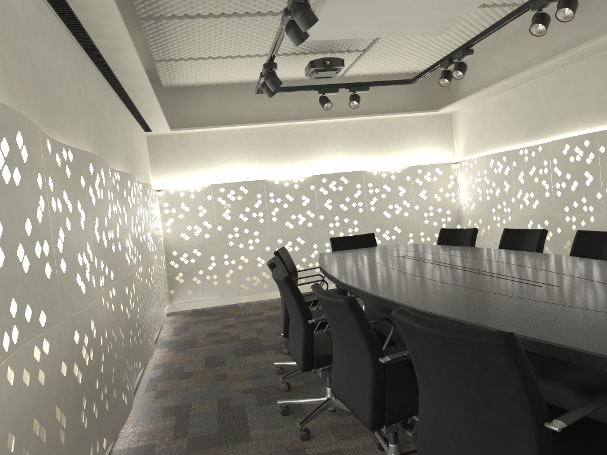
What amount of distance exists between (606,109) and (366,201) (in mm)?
2771

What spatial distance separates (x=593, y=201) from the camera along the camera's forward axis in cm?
425

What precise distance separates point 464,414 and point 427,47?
15.1 ft

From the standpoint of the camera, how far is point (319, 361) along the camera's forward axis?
94.5 inches

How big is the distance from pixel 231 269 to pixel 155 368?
228 centimetres

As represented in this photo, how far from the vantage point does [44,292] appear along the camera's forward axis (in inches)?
64.4

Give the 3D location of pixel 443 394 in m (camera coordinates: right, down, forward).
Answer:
(0.36, 0.43, 1.35)

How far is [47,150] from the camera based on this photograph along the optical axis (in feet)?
6.04

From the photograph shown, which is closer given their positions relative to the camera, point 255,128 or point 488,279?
point 488,279

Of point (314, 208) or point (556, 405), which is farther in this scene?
point (314, 208)

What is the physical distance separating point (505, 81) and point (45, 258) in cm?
446

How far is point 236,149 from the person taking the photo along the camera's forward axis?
6.12 meters

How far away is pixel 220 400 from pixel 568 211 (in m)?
3.38

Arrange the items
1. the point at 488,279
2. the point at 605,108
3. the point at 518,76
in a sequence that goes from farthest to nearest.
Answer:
the point at 518,76 → the point at 605,108 → the point at 488,279

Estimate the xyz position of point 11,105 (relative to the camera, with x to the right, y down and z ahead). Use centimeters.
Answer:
(-93, -39, 167)

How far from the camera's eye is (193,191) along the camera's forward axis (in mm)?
5920

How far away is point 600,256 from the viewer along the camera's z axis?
291cm

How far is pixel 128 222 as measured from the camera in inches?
136

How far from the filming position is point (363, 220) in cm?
627

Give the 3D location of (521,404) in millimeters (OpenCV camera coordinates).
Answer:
(471, 384, 1137)

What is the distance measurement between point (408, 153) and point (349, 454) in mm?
4801

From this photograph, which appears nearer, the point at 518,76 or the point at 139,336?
the point at 139,336

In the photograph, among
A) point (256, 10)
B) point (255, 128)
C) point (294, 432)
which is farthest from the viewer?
point (255, 128)
